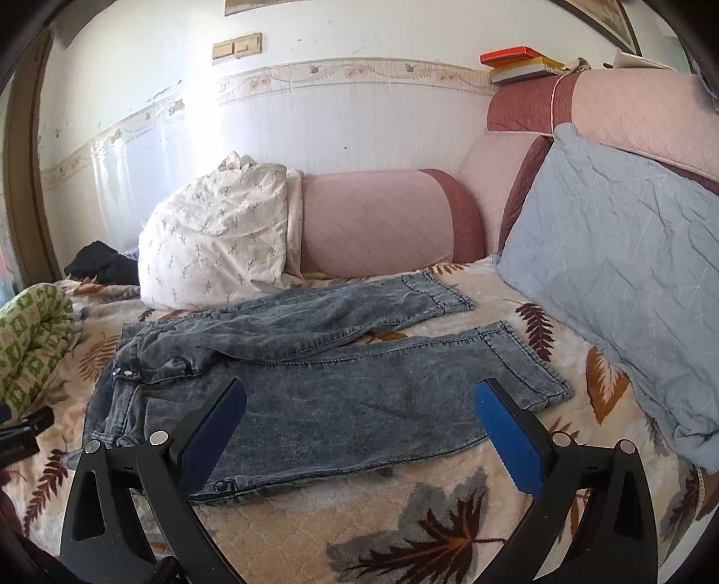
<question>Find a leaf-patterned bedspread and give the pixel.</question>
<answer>404,529</answer>
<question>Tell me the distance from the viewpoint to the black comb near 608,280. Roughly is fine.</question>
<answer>black comb not found</answer>
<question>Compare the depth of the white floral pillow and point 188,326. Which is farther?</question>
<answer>the white floral pillow</answer>
